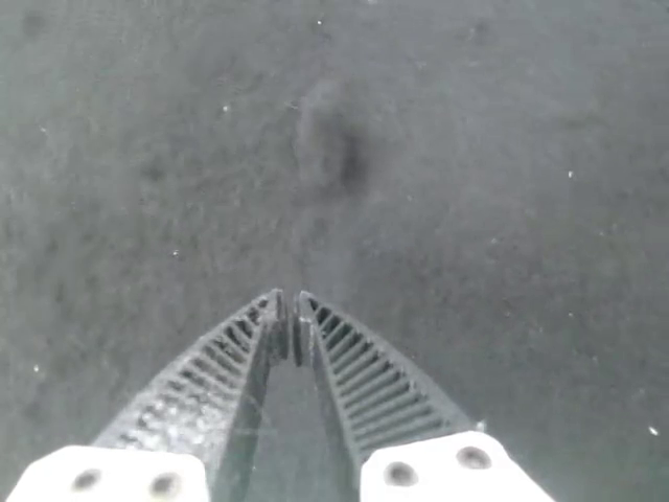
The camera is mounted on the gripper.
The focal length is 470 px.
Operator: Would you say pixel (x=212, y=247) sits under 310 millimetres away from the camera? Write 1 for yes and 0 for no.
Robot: 1
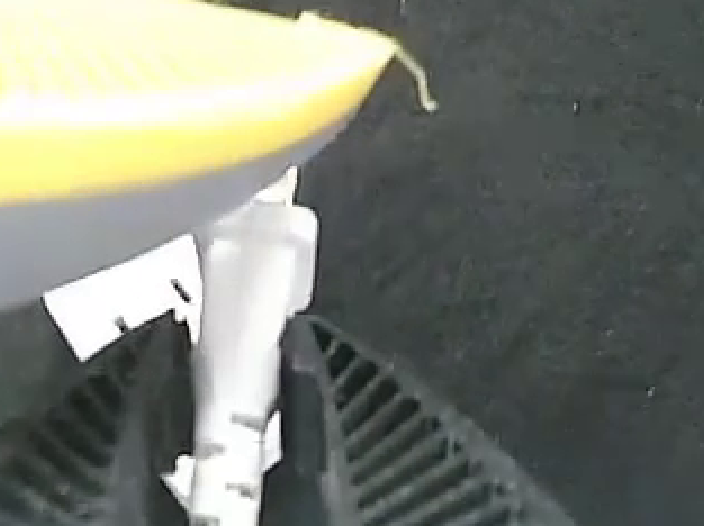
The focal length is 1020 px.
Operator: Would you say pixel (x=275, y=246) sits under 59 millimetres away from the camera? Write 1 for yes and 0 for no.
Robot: 0
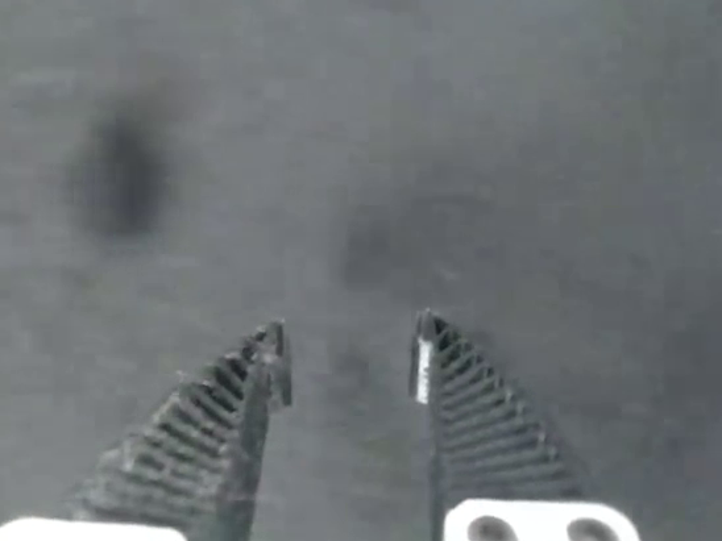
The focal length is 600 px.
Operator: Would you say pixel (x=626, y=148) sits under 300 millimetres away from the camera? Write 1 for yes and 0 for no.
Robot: 1
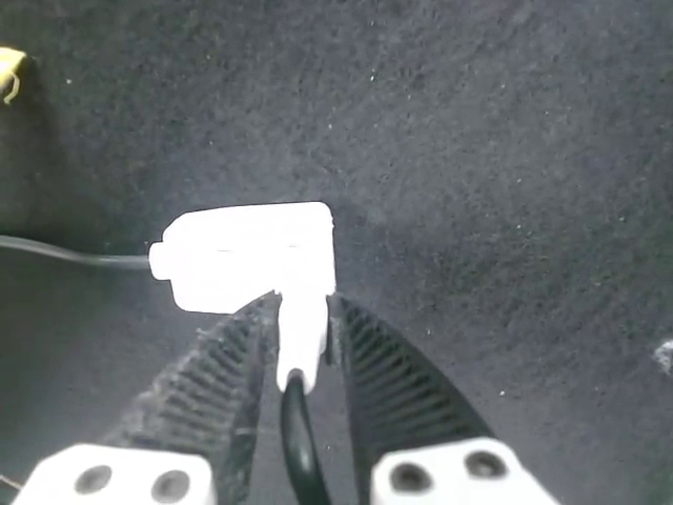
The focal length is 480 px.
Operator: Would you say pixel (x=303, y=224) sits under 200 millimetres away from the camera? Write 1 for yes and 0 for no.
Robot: 1
